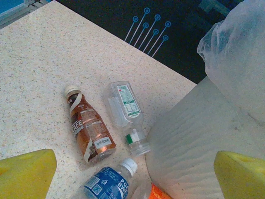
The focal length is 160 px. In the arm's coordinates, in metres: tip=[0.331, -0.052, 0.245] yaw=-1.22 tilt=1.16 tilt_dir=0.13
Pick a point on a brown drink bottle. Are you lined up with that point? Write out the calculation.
Brown drink bottle: pixel (89, 128)
Going straight down, the gripper lands at: (70, 195)
Gap right in the image ~ 0.000 m
Gap up in the image ~ 0.096 m
Image right, in the arm's axes = (cos(yaw), sin(yaw)) = (cos(-1.22), sin(-1.22)) = (0.344, -0.939)
Image up, in the arm's axes = (-sin(yaw), cos(yaw)) = (0.939, 0.344)
Move = gap right * image right + gap up * image up = 0.000 * (0.344, -0.939) + 0.096 * (0.939, 0.344) = (0.090, 0.033) m
Goal = tip + move = (0.331, -0.052) + (0.090, 0.033) = (0.421, -0.019) m
Length of the move = sqrt(0.090**2 + 0.033**2) = 0.096 m
Lined up (within 0.02 m)? 0.096 >= 0.02, so no
